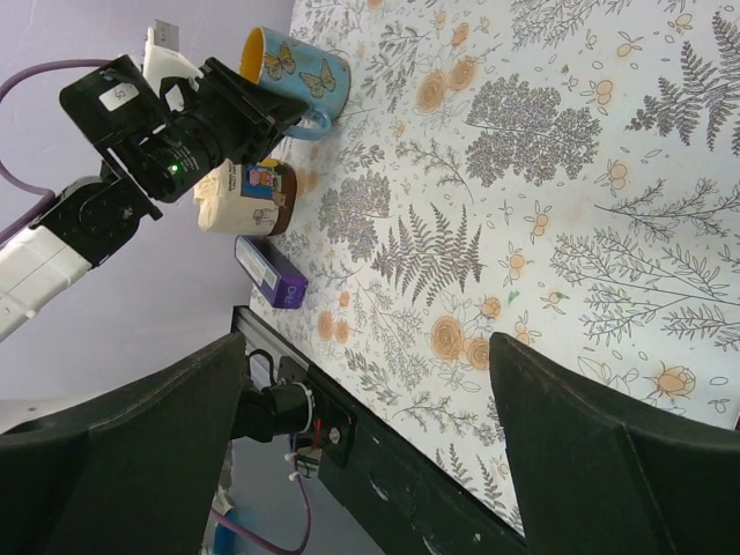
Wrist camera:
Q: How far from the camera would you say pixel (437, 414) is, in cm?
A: 41.4 centimetres, roughly.
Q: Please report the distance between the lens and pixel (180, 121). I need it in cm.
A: That's 41.9 centimetres.
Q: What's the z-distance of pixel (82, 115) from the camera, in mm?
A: Around 366 millimetres.
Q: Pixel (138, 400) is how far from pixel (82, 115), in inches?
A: approx 14.7 inches
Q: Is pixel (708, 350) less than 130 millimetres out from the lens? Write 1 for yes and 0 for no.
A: 0
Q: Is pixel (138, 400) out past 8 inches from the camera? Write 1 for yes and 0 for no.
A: 0
